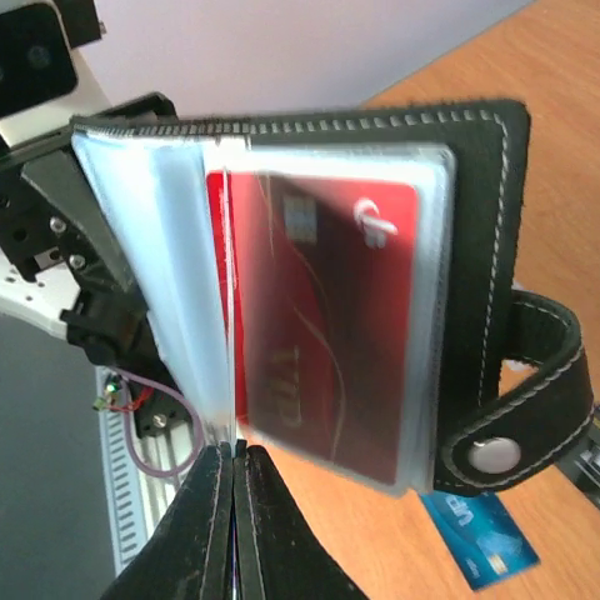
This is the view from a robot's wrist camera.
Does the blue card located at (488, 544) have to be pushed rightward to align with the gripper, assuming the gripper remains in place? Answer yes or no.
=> no
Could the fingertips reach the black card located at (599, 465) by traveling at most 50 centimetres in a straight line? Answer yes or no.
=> yes
